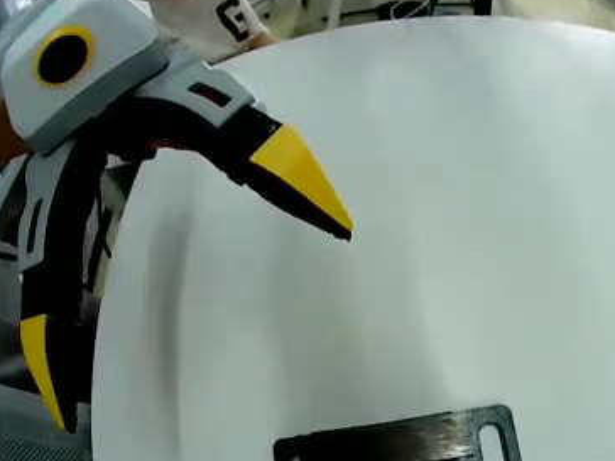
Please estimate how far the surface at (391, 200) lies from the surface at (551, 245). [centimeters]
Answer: 12.0 centimeters.
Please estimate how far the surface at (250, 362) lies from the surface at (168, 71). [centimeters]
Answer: 17.8 centimeters.
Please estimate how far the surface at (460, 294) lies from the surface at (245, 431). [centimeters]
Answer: 16.0 centimeters.
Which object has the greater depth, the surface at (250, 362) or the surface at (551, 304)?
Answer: The surface at (250, 362).
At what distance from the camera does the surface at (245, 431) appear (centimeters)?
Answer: 19.5 centimeters.
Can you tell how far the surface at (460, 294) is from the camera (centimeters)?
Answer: 20.2 centimeters.
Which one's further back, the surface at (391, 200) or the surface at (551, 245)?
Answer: The surface at (391, 200).
